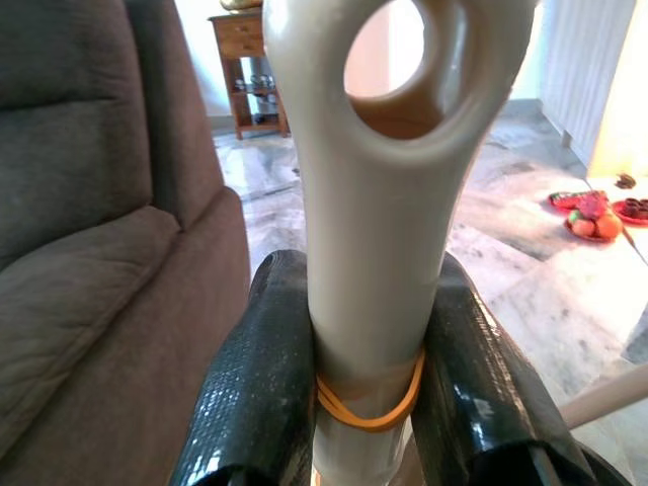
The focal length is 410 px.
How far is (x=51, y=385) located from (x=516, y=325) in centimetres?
104.0

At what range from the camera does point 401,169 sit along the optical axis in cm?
7.2

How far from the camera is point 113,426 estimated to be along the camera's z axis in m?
0.558

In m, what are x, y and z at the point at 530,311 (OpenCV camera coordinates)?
(0.560, 0.195, 1.140)

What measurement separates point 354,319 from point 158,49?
2.738ft

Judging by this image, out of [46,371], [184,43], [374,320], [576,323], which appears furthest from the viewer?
[576,323]

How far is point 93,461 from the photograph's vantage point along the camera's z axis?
522mm

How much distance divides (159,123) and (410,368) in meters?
0.797

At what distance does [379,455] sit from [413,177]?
0.182 feet

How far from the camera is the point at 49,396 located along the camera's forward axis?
456 mm

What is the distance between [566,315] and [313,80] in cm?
125.4

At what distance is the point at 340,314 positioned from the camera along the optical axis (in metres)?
0.060

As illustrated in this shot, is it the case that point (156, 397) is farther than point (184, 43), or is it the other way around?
point (184, 43)

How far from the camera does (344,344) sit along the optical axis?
0.063m

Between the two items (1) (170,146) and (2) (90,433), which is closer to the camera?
(2) (90,433)

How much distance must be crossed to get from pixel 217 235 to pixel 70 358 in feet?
1.340

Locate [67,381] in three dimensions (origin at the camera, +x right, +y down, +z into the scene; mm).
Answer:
(-307, 165, 484)

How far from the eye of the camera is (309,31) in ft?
0.201

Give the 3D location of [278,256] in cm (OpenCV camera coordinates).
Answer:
(-1.0, 0.3, 8.7)

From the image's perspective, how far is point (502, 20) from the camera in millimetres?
66

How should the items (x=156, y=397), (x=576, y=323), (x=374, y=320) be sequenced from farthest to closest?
1. (x=576, y=323)
2. (x=156, y=397)
3. (x=374, y=320)

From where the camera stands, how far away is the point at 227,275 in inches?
35.31

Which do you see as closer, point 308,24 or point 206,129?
point 308,24
